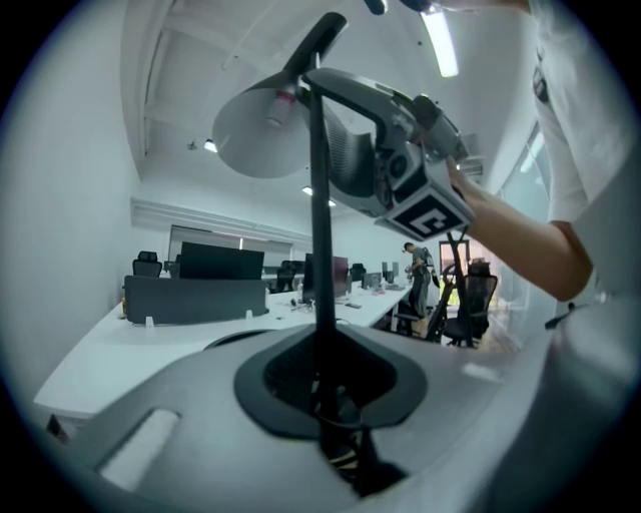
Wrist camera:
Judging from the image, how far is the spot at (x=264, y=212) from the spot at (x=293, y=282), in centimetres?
238.8 cm
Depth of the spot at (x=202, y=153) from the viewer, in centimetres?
256.8 cm
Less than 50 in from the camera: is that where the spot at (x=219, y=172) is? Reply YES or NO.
NO
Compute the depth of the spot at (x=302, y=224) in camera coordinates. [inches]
222.4 in
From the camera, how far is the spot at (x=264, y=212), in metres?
4.473 m
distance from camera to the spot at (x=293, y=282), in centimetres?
373.0 cm
